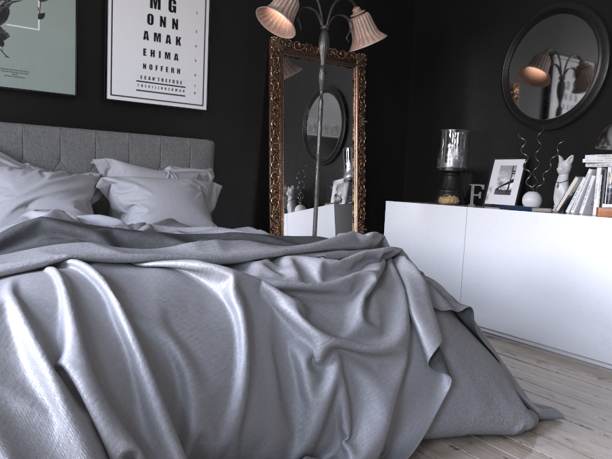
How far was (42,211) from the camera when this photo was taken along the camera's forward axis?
3.00 m

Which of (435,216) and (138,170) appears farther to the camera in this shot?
(435,216)

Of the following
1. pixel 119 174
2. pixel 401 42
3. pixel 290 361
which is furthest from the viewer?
pixel 401 42

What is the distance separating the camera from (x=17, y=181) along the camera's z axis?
3.51 m

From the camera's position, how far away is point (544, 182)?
456cm

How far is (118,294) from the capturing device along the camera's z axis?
75.5 inches

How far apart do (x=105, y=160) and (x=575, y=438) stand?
3.31 m

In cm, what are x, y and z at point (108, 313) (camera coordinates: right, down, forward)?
(-60, 26, 184)

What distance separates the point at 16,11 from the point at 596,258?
3.96 metres

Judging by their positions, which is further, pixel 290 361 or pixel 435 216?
pixel 435 216

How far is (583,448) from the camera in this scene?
2.35 meters

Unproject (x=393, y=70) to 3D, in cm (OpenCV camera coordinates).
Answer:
(83, -151, 572)

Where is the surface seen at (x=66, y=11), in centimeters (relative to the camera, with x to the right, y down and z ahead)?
(-163, -148, 413)

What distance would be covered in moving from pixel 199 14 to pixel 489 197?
8.85 feet

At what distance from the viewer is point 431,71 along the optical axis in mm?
5592

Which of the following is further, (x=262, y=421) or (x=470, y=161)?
(x=470, y=161)

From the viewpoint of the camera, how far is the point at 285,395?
2.03 meters

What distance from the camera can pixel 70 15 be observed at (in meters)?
4.15

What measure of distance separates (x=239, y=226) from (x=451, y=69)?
2352 millimetres

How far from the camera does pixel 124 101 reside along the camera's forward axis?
14.4 feet

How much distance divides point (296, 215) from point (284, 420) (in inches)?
127

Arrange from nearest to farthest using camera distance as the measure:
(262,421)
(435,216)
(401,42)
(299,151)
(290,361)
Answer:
(262,421)
(290,361)
(435,216)
(299,151)
(401,42)

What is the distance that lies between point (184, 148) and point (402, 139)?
7.49 feet
